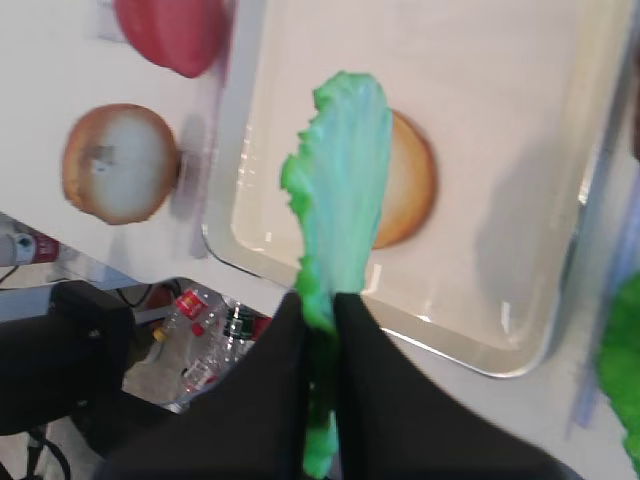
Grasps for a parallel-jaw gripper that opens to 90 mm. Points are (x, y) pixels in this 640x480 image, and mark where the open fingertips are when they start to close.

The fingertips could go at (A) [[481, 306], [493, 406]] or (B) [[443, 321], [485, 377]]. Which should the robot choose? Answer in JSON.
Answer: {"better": "A", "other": "slips"}

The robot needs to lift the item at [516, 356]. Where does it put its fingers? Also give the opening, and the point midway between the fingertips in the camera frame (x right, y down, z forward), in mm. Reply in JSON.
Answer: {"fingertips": [[458, 317], [465, 381]], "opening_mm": 40, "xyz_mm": [87, 78, 307]}

